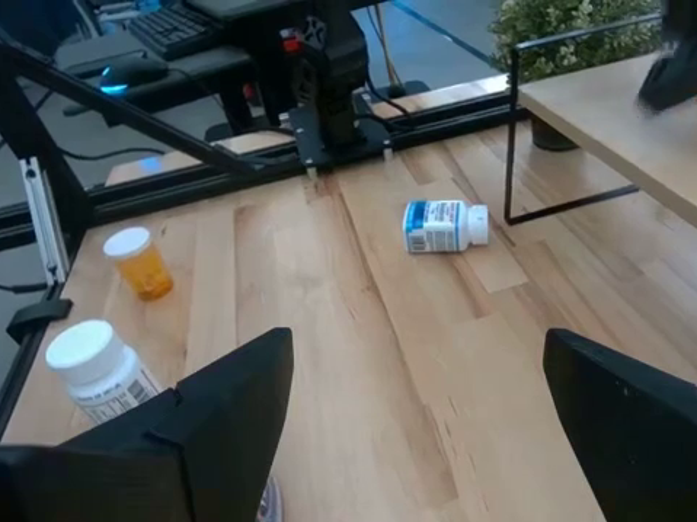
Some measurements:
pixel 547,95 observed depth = 38.0 cm
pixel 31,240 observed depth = 63.9 cm
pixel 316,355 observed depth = 40.5 cm
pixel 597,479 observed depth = 8.3 cm
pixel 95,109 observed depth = 57.4 cm
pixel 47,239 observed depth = 56.5 cm
